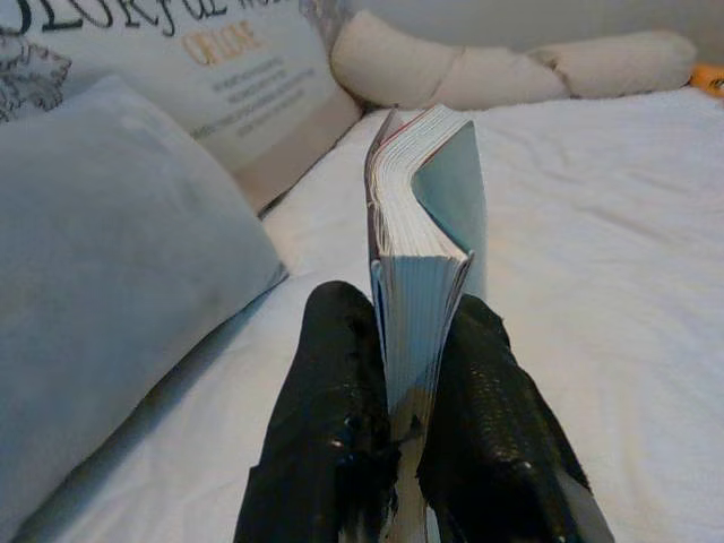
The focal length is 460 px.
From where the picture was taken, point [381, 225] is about 0.07 metres away.
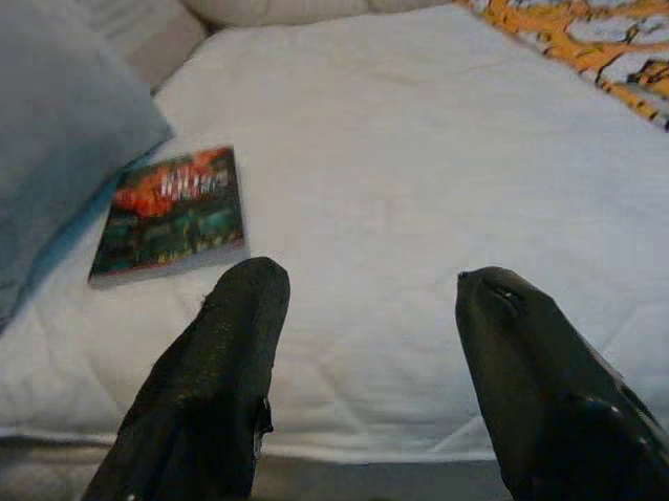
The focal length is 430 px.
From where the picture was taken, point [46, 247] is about 0.43 metres away.
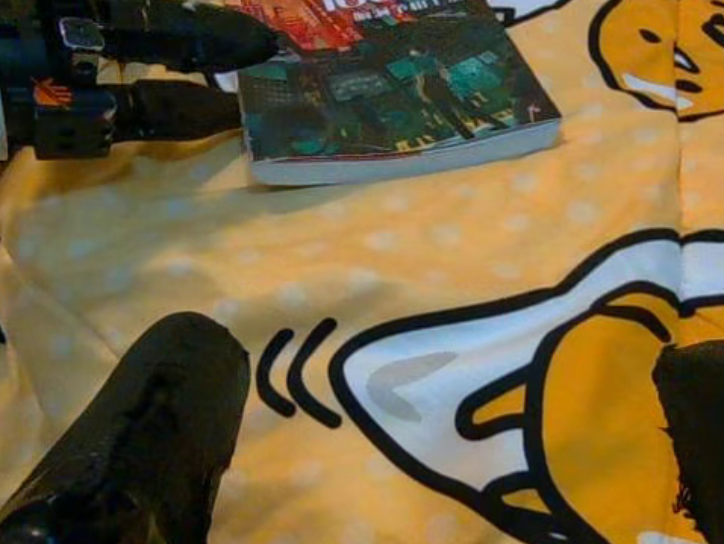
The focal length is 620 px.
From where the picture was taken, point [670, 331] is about 0.21 metres away.
